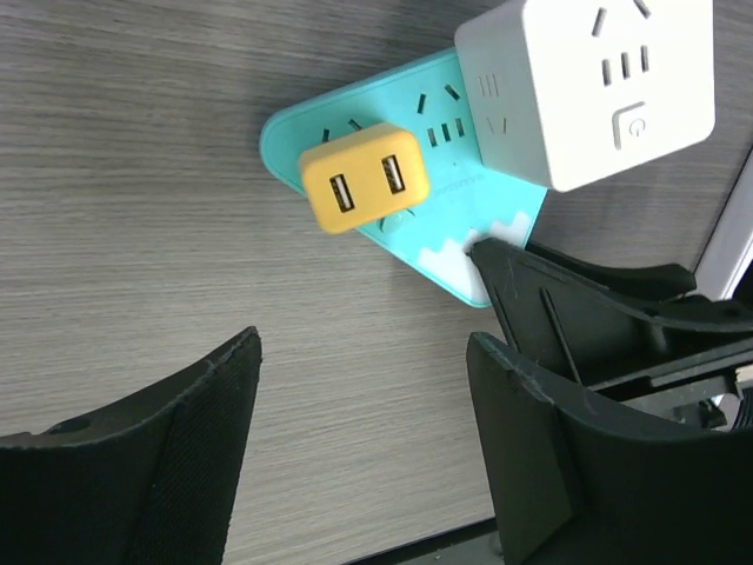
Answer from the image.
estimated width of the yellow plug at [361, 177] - 4.0cm
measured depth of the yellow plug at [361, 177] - 15.7cm
